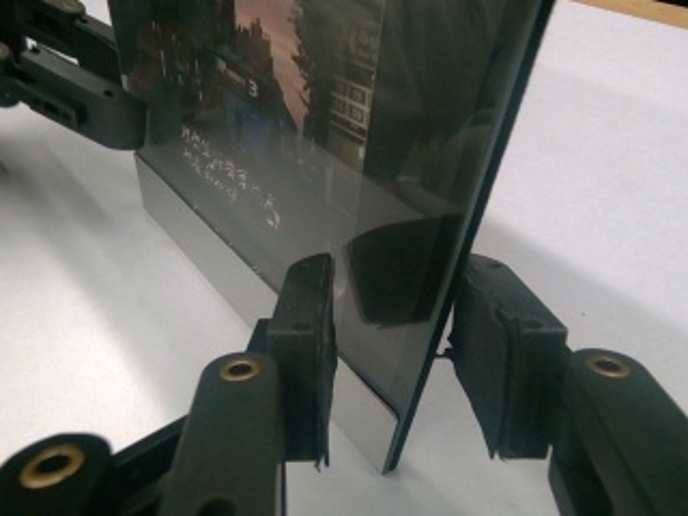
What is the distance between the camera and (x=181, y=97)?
5.44 inches

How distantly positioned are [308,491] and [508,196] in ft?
0.47

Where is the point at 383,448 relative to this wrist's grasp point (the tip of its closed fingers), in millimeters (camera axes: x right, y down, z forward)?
(-1, 42, 5)

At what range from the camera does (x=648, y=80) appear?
0.862ft

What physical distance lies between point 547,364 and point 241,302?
115 millimetres

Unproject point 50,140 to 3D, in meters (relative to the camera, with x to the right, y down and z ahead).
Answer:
(-0.157, -0.063, 0.253)

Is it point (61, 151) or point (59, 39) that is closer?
point (59, 39)

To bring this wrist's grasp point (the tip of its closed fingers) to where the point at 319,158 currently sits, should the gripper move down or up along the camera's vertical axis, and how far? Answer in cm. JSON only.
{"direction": "up", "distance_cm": 2.6}

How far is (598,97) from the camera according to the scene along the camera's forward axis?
25.3 cm

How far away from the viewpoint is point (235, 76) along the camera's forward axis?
0.10m

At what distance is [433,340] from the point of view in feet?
0.27

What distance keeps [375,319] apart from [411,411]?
0.069ft

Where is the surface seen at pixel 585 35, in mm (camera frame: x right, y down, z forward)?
(160, -147, 303)

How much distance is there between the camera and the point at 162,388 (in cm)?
15.2

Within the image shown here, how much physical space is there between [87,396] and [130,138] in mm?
89

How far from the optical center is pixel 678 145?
0.727ft

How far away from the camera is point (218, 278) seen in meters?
0.17

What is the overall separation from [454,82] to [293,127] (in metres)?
0.04

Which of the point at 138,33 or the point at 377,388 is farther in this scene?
the point at 138,33

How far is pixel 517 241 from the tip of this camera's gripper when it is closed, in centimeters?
9.4

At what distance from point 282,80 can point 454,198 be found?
0.04 m

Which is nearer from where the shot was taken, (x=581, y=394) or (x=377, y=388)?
(x=581, y=394)

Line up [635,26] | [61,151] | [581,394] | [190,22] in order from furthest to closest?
1. [635,26]
2. [61,151]
3. [190,22]
4. [581,394]

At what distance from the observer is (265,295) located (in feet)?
0.46

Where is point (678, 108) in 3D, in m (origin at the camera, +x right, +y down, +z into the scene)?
(0.177, -0.079, 0.242)

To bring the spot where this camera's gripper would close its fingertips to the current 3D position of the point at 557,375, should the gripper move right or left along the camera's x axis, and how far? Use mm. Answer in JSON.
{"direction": "right", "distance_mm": 21}

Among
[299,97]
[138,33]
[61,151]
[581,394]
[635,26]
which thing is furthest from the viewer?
[635,26]
